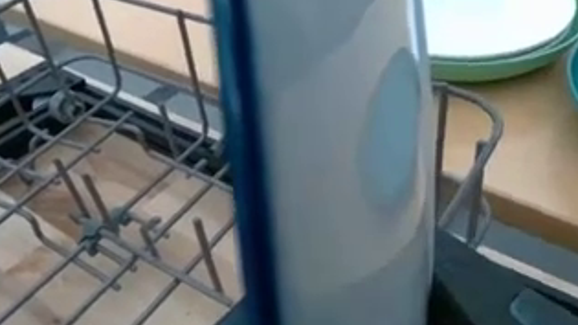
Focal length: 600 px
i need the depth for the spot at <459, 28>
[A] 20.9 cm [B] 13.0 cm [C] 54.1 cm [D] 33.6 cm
C
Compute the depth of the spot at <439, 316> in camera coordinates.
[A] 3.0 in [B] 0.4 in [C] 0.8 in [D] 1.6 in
A
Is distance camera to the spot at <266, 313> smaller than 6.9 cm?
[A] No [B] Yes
B
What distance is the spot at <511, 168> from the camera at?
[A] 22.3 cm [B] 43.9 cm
B
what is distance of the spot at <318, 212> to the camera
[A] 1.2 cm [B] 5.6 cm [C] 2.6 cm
B
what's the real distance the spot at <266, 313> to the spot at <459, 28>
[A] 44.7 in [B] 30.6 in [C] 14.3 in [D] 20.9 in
D
